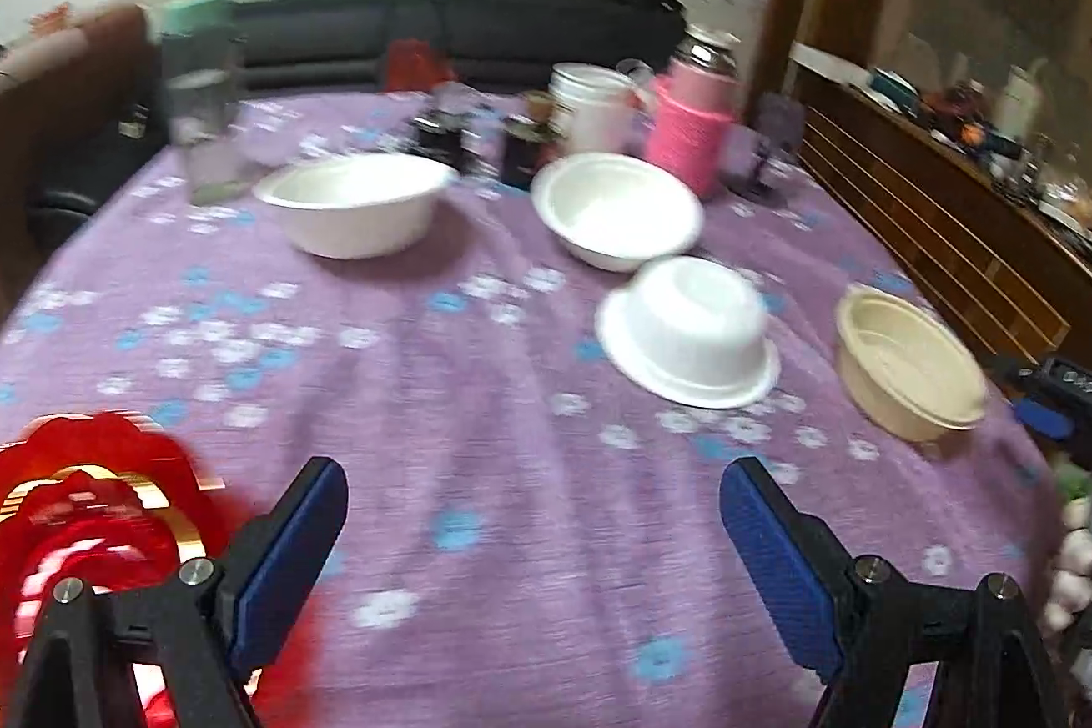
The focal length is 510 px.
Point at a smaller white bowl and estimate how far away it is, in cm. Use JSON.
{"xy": [686, 331], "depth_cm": 30.5}
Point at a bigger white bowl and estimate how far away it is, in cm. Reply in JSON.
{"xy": [329, 218], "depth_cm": 31.4}
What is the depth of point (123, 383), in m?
0.254
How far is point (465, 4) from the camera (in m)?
1.322
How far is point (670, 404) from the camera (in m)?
0.305
